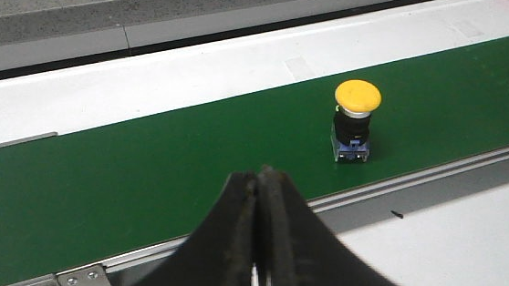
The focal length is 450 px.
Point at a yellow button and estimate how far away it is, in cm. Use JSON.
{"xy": [357, 96], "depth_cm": 38.1}
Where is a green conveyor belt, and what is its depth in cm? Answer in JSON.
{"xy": [60, 203], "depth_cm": 39.1}
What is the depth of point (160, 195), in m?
0.40
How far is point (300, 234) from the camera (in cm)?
8.3
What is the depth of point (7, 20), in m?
0.56
